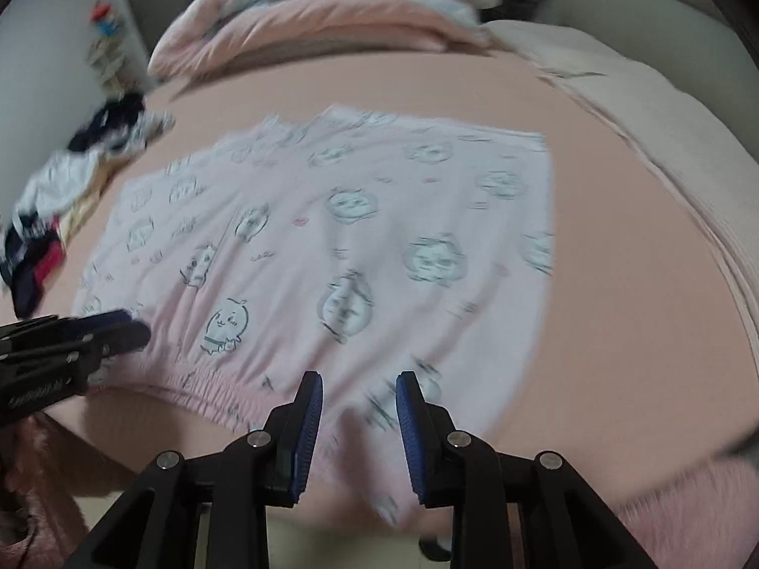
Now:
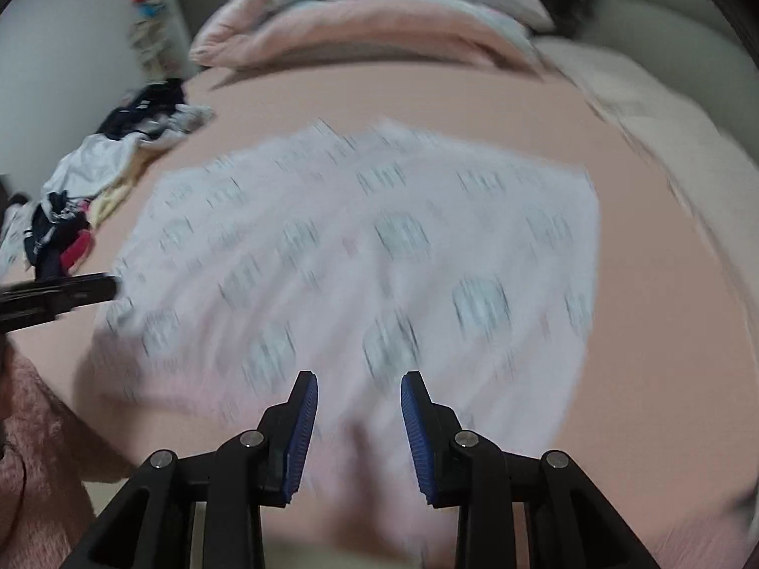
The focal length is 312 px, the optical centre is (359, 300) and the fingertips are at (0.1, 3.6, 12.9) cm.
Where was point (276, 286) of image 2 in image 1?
[233, 266]
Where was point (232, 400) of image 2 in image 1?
[195, 379]
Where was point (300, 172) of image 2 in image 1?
[255, 163]
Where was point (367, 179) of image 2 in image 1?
[318, 161]
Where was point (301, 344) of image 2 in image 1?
[257, 316]
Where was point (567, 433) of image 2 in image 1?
[534, 381]
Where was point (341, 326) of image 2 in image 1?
[295, 296]
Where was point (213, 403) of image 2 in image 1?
[178, 384]
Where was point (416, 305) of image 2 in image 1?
[369, 269]
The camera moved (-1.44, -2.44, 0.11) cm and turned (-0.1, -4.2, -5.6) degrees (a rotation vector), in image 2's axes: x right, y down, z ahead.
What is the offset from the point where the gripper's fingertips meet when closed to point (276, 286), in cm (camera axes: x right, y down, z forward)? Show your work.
Match in image 1: (233, 266)
Lens distortion: too large to triangulate
Depth ~ 22.7 cm
Right of the camera ~ -6.2 cm
Down from the camera ~ -1.1 cm
From the fingertips = (right, down, depth) - fingertips = (-6.2, -1.1, 22.7) - (0.1, 3.6, 12.9) = (-6.3, -4.7, 9.8) cm
Would closing now pinch that exact spot? no
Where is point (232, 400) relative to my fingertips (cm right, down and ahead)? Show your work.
Match in image 1: (195, 379)
Lens distortion: too large to triangulate
Depth ~ 18.1 cm
Right of the camera ~ -8.2 cm
Down from the camera ~ 6.4 cm
From the fingertips = (right, down, depth) - fingertips = (-8.2, 6.4, 18.1) - (0.1, 3.6, 12.9) = (-8.3, 2.8, 5.2) cm
Would closing now pinch that exact spot? no
